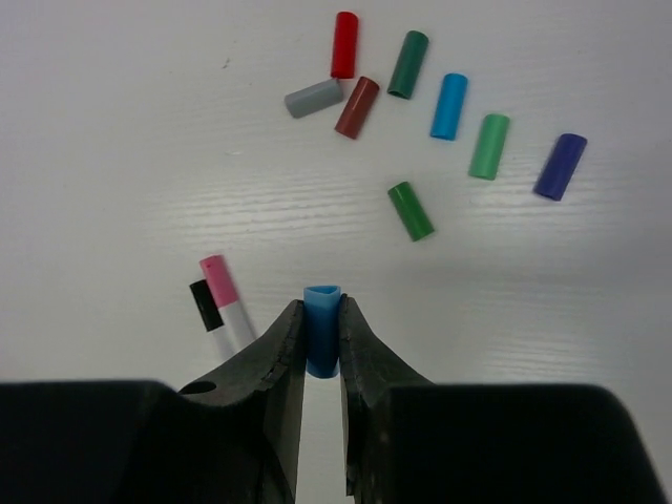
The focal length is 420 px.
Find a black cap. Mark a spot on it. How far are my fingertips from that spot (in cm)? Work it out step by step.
Where the fingertips would meet: at (323, 308), depth ≈ 14.9 cm
Black cap: at (202, 293), depth ≈ 25.1 cm
Ahead = object depth − fingertip depth = 25.1 − 14.9 = 10.2 cm
Right of the fingertips ≈ -7.7 cm
Down from the fingertips ≈ 0.4 cm
Straight-line distance = √(ahead² + right² + down²) = √(10.2² + (-7.7)² + 0.4²) = 12.8 cm
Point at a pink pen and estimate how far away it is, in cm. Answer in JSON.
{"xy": [238, 330], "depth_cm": 24.9}
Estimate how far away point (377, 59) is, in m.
0.214
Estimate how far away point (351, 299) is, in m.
0.140
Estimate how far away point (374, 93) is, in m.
0.211
